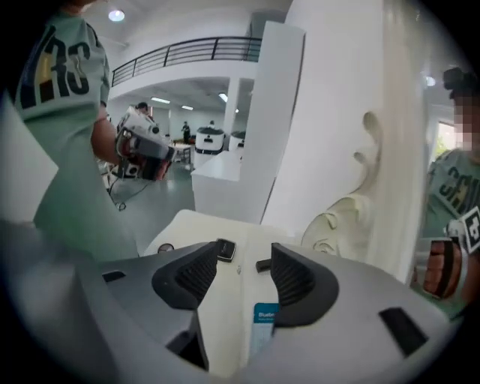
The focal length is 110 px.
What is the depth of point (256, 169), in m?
0.752
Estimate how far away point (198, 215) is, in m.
0.443
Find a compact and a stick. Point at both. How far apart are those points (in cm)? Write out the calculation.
Compact: at (226, 250), depth ≈ 31.2 cm
Stick: at (263, 265), depth ≈ 20.8 cm
Gap in the image plane ≈ 9.5 cm
Depth gap = 31.2 - 20.8 = 10.4 cm
Distance = sqrt(gap in the image plane^2 + depth gap^2) = sqrt(9.5^2 + 10.4^2) = 14.1 cm
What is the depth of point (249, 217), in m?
0.956
